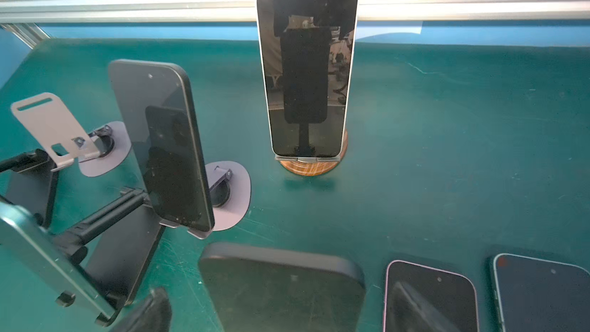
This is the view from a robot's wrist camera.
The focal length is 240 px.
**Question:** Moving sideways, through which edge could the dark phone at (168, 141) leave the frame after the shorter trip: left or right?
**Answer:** left

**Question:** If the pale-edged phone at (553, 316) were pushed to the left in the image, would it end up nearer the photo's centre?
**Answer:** yes

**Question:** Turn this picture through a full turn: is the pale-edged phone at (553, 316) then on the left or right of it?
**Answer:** right

